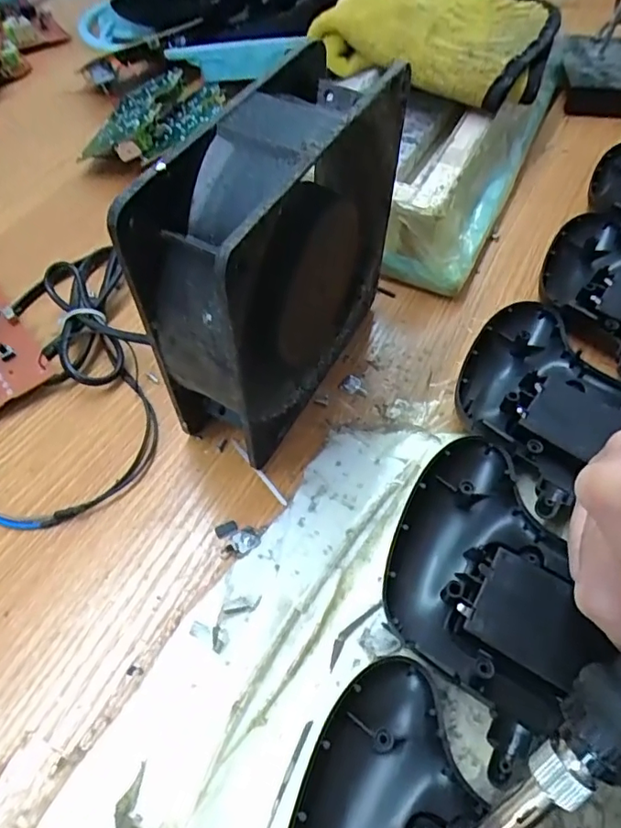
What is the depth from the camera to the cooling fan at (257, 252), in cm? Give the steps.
Opposite edges: (407, 67), (176, 414)
True span parallel to the image plane ≈ 16.5 cm
Span in the image = √((407 − 176)² + (414 − 67)²) = 417 px
Focal length ≈ 540 px
Distance from the camera = focal length × true span ÷ span in the image = 540 × 16.5 ÷ 417 = 21.4 cm
